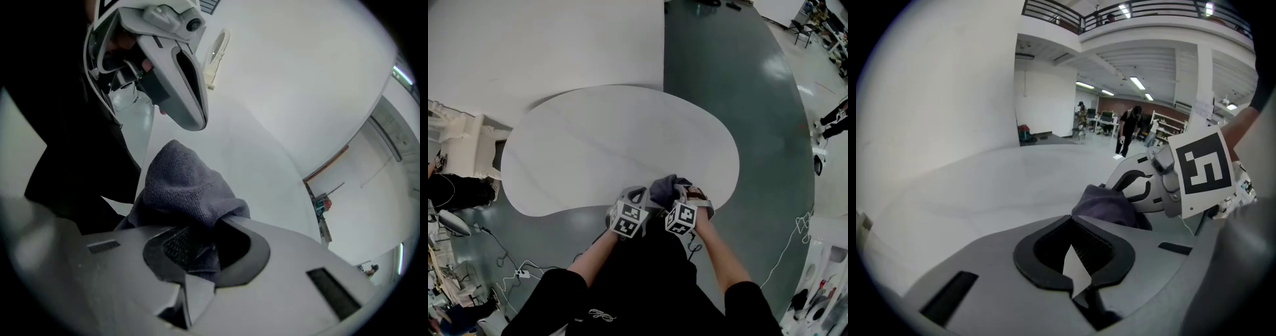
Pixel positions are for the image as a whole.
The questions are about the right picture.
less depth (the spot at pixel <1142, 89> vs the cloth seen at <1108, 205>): The cloth seen at <1108, 205>
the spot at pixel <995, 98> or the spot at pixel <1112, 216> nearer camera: The spot at pixel <1112, 216>
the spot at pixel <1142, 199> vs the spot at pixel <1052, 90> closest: The spot at pixel <1142, 199>
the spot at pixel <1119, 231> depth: 6.6 cm
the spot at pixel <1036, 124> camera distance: 309.2 cm
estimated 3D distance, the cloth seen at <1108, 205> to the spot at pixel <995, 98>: 51.3 cm
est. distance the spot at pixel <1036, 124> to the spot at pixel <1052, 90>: 126.0 cm
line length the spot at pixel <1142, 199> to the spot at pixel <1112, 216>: 5.9 cm
